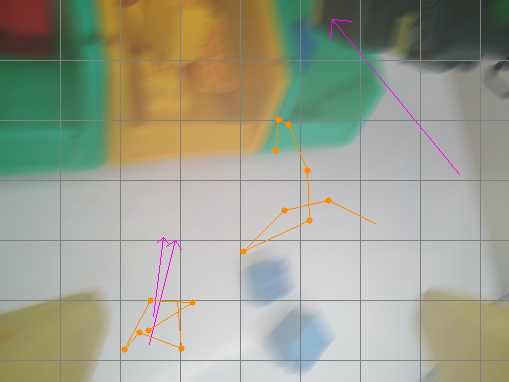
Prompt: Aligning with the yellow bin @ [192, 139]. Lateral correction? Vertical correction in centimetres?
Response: Left by 4.6 cm and up by 0.9 cm

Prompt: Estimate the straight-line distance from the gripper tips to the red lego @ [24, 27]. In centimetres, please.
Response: About 20.0 cm

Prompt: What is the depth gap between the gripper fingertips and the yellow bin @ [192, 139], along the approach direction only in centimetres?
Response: About 14.2 cm

